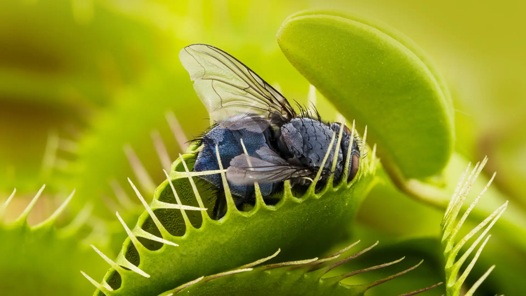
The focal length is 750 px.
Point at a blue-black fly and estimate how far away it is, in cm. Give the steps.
Location: (257, 133)
Edge pixels: (179, 55), (321, 186)
Span in the image = √((321 − 179)² + (186 − 55)²) = 193 px
Actual span ≈ 1.4 cm
Distance from the camera = focal length × actual span / span in the image = 750 × 1.4 / 193 = 5.4 cm
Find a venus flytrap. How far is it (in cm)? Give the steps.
Location: (229, 230)
Edge pixels: (90, 281), (372, 184)
Span in the image = √((372 − 90)² + (281 − 184)²) = 298 px
Actual span ≈ 1.8 cm
Distance from the camera = focal length × actual span / span in the image = 750 × 1.8 / 298 = 4.5 cm
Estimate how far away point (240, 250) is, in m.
0.045
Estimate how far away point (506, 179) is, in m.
0.067
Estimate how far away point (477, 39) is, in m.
0.074
